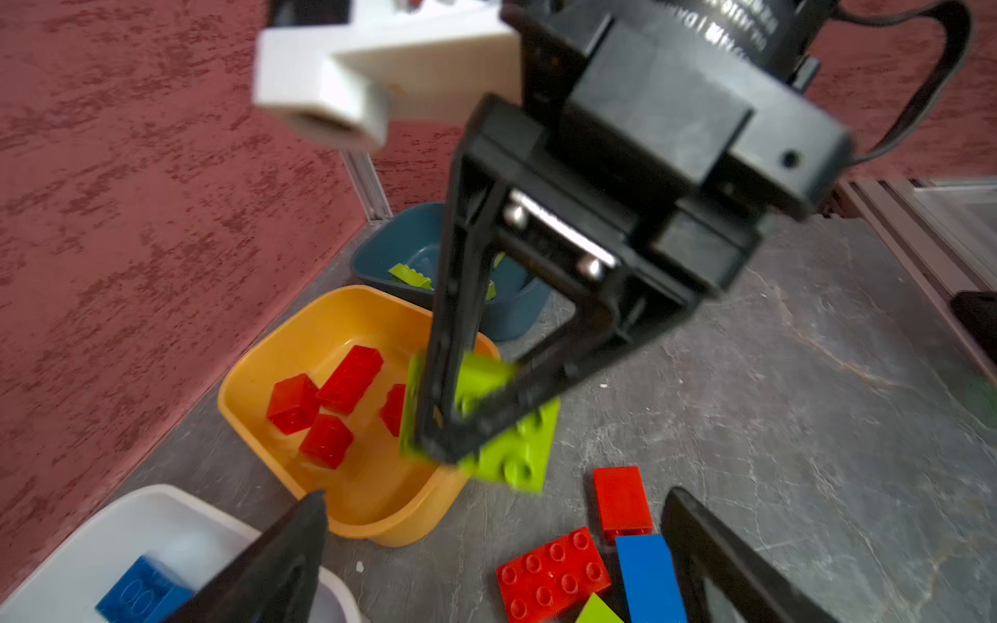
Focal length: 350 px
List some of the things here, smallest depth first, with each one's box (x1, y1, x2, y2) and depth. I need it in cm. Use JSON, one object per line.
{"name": "blue toy brick", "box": [616, 535, 687, 623], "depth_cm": 18.8}
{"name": "red toy brick", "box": [497, 527, 611, 623], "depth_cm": 21.0}
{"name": "red toy brick", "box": [594, 466, 654, 543], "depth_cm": 23.3}
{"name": "white plastic bin", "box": [0, 484, 367, 623], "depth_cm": 27.0}
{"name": "yellow plastic bin", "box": [219, 286, 469, 547], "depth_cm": 28.0}
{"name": "red toy brick", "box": [299, 414, 354, 469], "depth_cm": 29.4}
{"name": "red toy brick", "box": [267, 373, 319, 435], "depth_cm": 32.4}
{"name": "red toy brick", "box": [318, 346, 384, 415], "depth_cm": 33.6}
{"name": "teal plastic bin", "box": [351, 202, 550, 341], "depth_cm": 50.6}

